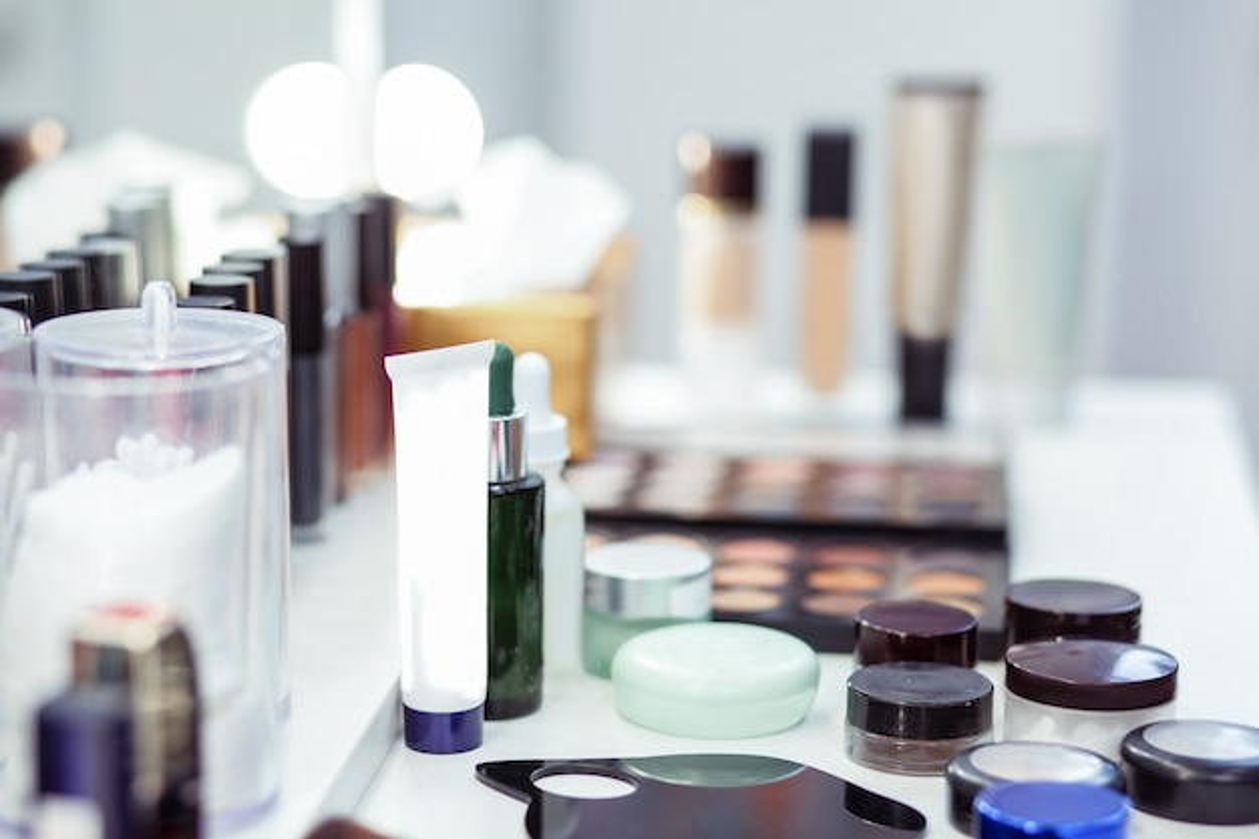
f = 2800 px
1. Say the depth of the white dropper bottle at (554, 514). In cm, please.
85.9 cm
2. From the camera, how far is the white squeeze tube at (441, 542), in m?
0.790 m
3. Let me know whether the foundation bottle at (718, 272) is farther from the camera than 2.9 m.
no
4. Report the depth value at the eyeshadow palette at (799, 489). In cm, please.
106.2 cm
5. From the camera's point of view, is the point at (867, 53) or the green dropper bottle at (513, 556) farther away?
the point at (867, 53)
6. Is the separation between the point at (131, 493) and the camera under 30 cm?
no
